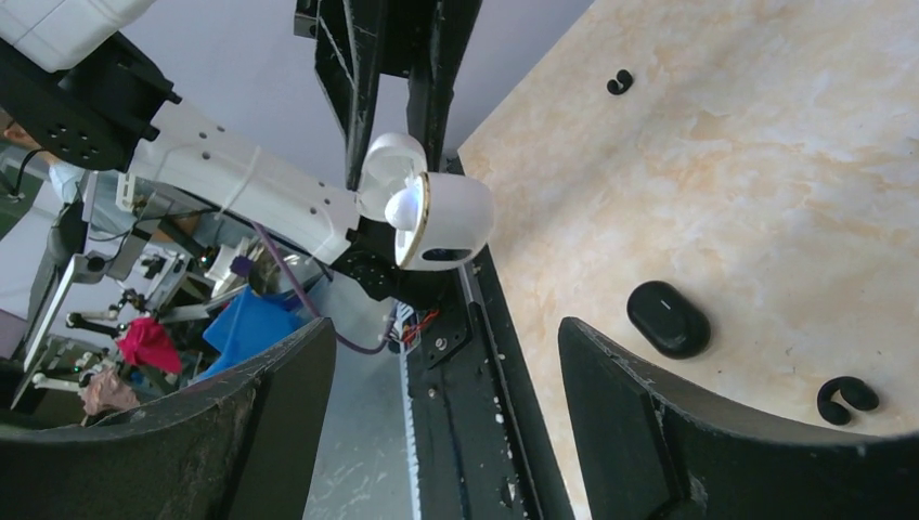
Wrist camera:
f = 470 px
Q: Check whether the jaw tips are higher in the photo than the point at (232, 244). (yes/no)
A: no
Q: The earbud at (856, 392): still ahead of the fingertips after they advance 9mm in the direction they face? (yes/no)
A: yes
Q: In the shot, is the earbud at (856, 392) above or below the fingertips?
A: below
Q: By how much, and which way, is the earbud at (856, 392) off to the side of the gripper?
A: right 0.206m
